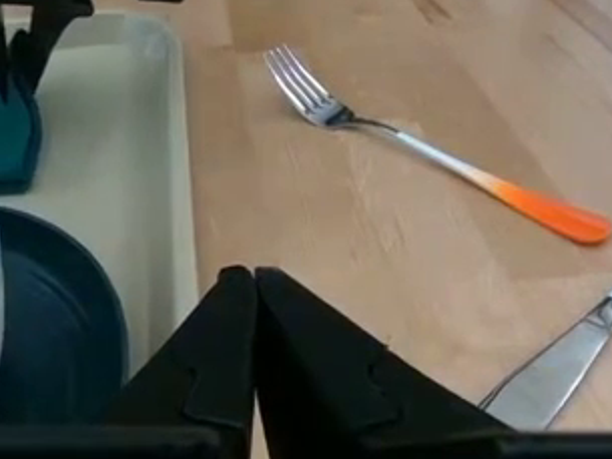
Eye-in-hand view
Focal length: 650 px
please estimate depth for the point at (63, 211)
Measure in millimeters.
315mm from the camera.
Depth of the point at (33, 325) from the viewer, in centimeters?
It's 23.9cm away.
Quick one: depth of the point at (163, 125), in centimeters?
Its depth is about 35.9cm.
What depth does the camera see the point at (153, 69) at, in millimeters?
The depth is 412mm.
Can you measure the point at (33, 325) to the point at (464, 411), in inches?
Around 8.3in, point to point.
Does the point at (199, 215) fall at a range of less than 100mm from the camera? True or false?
False.
